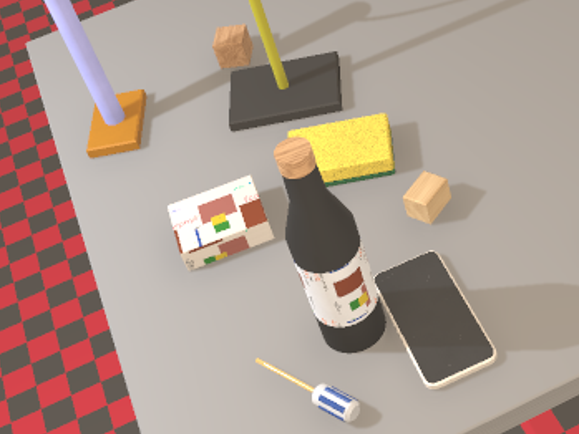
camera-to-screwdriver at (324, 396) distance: 979 mm
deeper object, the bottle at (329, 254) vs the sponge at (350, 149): the sponge
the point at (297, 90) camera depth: 1272 mm
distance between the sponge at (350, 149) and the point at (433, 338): 251 mm
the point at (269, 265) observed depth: 1124 mm
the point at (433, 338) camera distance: 1003 mm
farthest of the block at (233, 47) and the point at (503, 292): the block at (233, 47)
